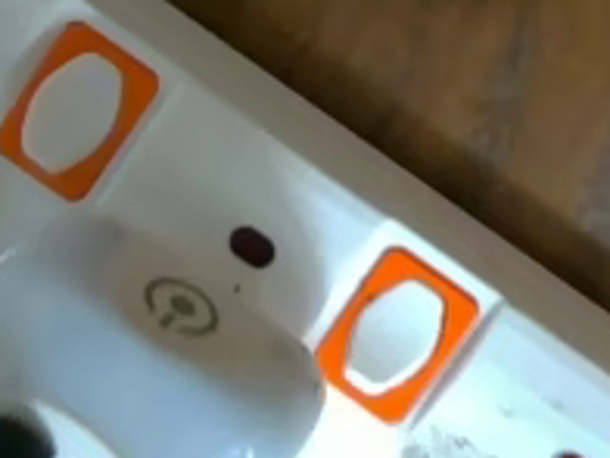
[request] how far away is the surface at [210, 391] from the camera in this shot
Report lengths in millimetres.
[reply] roughly 121 mm
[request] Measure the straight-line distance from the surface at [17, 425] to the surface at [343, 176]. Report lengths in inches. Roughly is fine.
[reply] roughly 2 in
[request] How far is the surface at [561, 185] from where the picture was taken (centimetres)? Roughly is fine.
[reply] roughly 15 cm
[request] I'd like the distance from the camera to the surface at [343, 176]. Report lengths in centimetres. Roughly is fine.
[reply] roughly 15 cm
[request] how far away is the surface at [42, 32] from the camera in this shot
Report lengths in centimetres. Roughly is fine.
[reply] roughly 15 cm
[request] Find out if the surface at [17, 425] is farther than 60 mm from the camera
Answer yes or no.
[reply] yes
